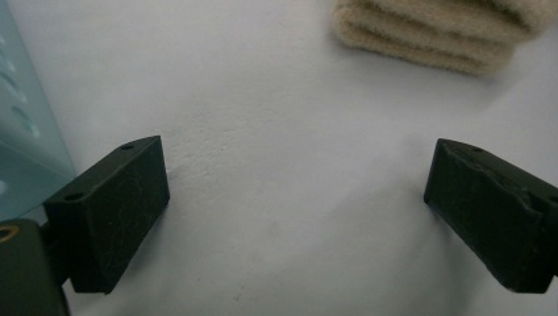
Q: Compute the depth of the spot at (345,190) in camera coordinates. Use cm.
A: About 10.1 cm.
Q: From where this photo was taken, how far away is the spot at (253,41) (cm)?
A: About 13.1 cm.
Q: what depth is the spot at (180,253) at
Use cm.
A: About 9.0 cm.
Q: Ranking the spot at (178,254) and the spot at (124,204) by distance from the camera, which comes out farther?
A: The spot at (178,254).
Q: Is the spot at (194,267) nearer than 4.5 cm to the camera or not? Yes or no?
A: No.
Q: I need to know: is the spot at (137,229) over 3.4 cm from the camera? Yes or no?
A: Yes.
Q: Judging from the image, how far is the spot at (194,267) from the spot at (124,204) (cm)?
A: About 3.2 cm.
